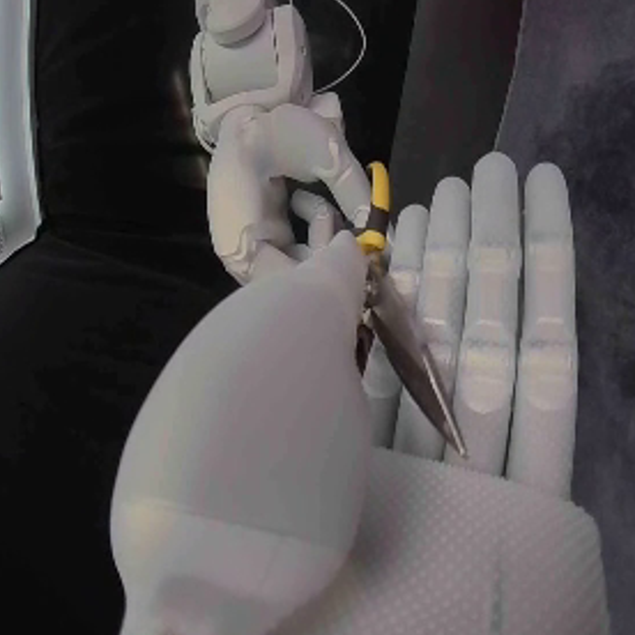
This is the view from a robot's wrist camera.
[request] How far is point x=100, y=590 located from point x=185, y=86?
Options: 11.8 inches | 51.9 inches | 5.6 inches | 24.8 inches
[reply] 51.9 inches
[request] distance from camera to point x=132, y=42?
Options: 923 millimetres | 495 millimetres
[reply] 923 millimetres
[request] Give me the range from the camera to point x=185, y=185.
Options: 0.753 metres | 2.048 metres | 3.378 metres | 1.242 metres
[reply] 1.242 metres
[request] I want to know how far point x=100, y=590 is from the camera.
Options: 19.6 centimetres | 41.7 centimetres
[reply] 41.7 centimetres
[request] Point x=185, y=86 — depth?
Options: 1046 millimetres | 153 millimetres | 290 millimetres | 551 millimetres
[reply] 1046 millimetres
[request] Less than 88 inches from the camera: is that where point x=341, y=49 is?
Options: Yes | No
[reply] Yes
